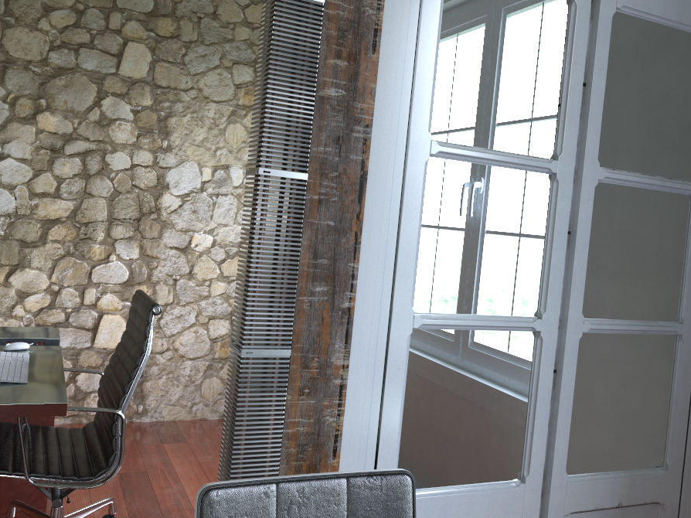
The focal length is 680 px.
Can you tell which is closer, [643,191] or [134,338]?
[643,191]

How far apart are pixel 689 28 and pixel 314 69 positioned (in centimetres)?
123

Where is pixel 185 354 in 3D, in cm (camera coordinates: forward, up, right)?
(447, -61, -103)

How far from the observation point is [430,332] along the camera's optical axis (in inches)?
68.3

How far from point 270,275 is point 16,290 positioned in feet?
10.1

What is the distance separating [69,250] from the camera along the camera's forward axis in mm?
4125

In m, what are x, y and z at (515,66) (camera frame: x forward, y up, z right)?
(1.77, 0.51, 0.45)

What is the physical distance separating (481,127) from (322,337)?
0.67 m

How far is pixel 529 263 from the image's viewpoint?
6.04ft

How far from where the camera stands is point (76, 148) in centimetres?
409

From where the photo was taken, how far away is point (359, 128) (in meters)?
1.58

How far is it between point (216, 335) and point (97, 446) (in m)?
1.91

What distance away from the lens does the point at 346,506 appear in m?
1.31

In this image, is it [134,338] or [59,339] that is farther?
[59,339]

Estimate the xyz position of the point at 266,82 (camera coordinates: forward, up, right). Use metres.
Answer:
(1.48, 0.39, -0.17)

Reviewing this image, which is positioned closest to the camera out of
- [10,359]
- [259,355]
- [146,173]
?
[259,355]

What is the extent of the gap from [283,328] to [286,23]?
2.22ft

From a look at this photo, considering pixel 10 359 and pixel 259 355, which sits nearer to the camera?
pixel 259 355

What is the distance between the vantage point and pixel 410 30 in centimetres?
162

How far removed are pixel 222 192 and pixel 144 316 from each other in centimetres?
199

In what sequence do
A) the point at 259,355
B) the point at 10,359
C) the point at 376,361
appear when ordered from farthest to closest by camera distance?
the point at 10,359, the point at 376,361, the point at 259,355

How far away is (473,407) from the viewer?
1.81 m

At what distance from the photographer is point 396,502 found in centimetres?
134
